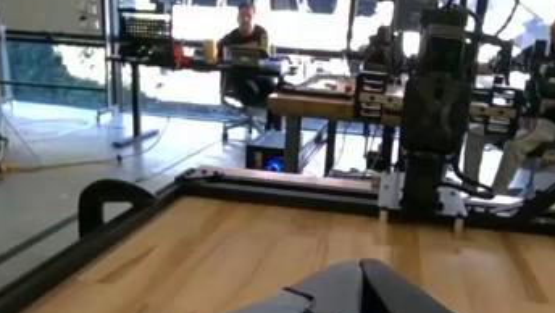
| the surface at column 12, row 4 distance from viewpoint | 4.85 metres |
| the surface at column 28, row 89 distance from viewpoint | 5.10 metres |
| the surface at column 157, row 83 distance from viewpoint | 4.98 metres |
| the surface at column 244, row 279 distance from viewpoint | 0.55 metres |
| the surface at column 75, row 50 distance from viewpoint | 4.92 metres |
